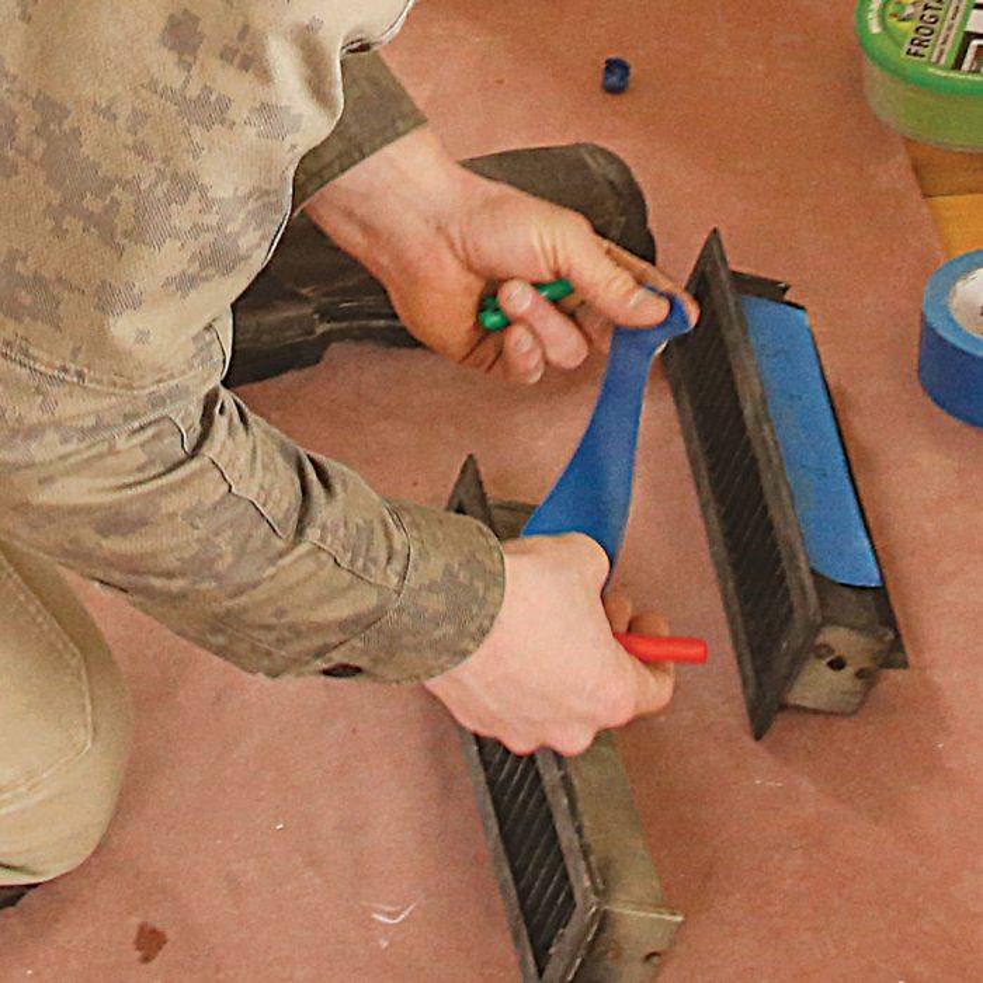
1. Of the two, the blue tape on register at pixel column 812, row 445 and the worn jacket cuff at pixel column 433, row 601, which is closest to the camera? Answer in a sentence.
Comparing how far the blue tape on register at pixel column 812, row 445 and the worn jacket cuff at pixel column 433, row 601 are from the camera, the nearer is the worn jacket cuff.
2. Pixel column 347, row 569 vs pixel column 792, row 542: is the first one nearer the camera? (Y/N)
Y
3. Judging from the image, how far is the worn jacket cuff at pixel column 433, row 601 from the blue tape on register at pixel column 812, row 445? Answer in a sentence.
As the crow flies, the worn jacket cuff at pixel column 433, row 601 to the blue tape on register at pixel column 812, row 445 is 0.342 meters.
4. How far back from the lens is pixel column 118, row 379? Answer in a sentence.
From the lens, pixel column 118, row 379 is about 0.895 meters away.
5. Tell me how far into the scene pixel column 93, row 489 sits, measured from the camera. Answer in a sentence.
Pixel column 93, row 489 has a depth from the camera of 0.923 meters.
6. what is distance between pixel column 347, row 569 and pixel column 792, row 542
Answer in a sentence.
The 3D distance between pixel column 347, row 569 and pixel column 792, row 542 comes to 0.329 meters.
